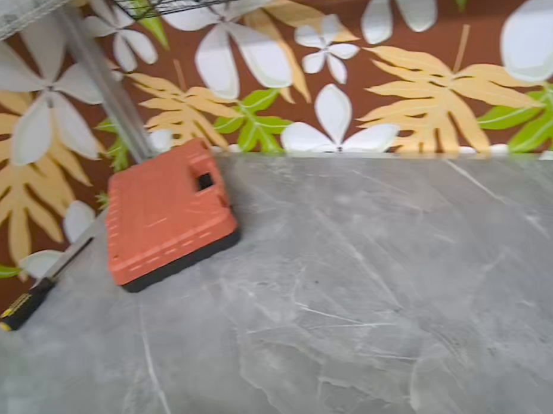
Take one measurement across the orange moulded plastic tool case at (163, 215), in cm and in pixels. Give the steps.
Physical size ≈ 19.0 cm
Edge pixels: (108, 241), (224, 188)
Size in pixels = √((224 − 108)² + (241 − 188)²) = 128 px
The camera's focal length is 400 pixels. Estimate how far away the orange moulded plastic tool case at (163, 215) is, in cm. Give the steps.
Distance from the camera = focal length × physical size / size in pixels = 400 × 19.0 / 128 = 59.4 cm
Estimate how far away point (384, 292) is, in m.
0.487
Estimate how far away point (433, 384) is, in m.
0.399
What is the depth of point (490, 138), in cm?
62.0
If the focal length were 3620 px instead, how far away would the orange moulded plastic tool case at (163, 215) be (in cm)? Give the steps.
Distance from the camera = focal length × physical size / size in pixels = 3620 × 19.0 / 128 = 537.3 cm
